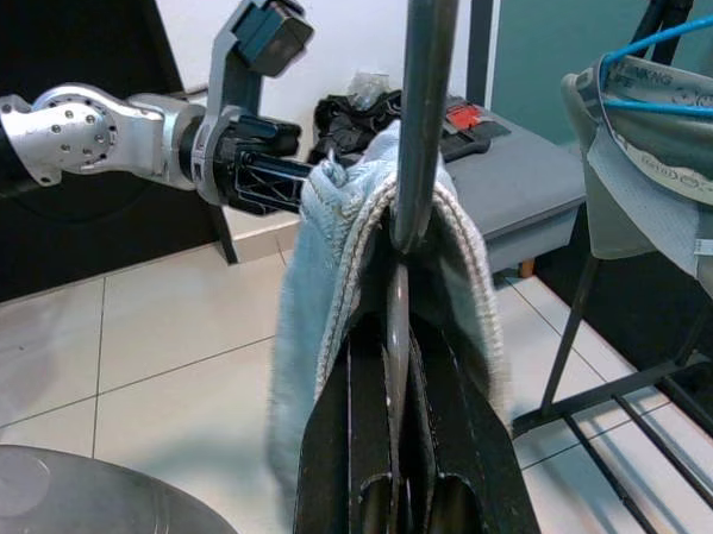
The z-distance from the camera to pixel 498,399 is 10.0 cm.
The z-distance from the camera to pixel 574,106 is 43.5 cm.
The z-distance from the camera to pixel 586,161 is 47.0 cm.
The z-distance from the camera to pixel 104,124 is 31.0 cm.
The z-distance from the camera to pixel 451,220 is 8.3 cm.
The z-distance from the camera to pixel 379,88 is 123.2 cm.
